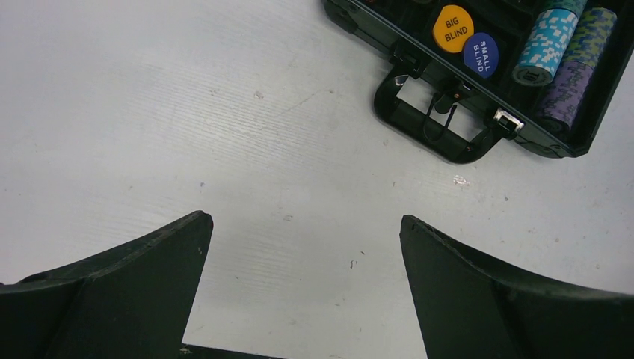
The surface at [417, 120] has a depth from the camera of 32 cm.
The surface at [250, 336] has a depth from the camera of 32 cm.
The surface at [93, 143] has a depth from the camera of 27 cm.
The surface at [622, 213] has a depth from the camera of 42 cm.
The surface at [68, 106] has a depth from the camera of 27 cm.
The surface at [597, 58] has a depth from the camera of 34 cm.
